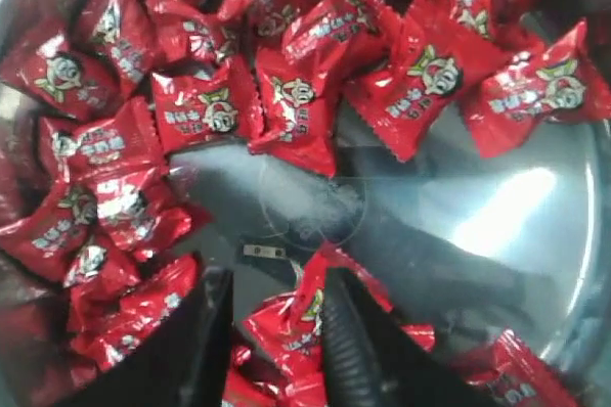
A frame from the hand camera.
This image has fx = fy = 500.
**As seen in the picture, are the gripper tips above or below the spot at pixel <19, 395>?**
Above.

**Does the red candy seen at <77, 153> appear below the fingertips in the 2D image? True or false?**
False.

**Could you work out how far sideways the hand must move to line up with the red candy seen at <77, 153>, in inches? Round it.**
Left 3 inches.

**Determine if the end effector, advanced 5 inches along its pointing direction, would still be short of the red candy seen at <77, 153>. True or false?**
False.

